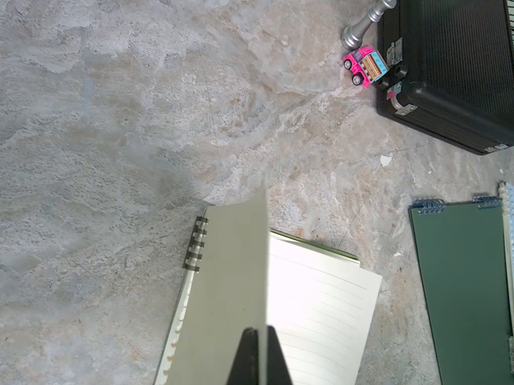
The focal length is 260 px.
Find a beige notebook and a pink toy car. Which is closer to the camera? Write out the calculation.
Beige notebook: at (290, 291), depth: about 26.1 cm
Pink toy car: at (365, 62), depth: about 32.2 cm
Comparison: 26.1 < 32.2
Closer to the camera: beige notebook
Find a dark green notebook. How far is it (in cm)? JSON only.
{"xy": [458, 233], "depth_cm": 35.8}
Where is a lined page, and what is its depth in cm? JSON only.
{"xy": [324, 292], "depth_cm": 27.4}
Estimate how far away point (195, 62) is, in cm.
27.5
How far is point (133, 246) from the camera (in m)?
0.222
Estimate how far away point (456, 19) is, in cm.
34.7
